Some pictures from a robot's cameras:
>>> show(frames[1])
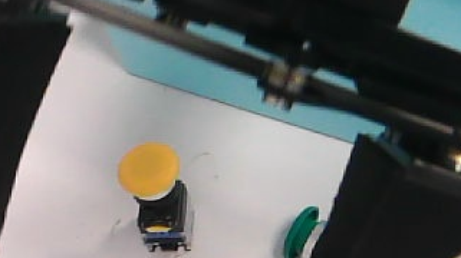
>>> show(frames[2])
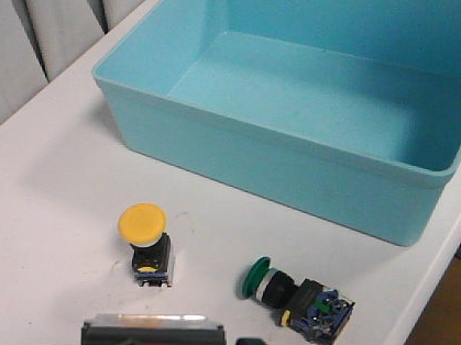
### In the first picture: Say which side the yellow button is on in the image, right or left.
left

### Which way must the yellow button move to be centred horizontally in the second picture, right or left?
right

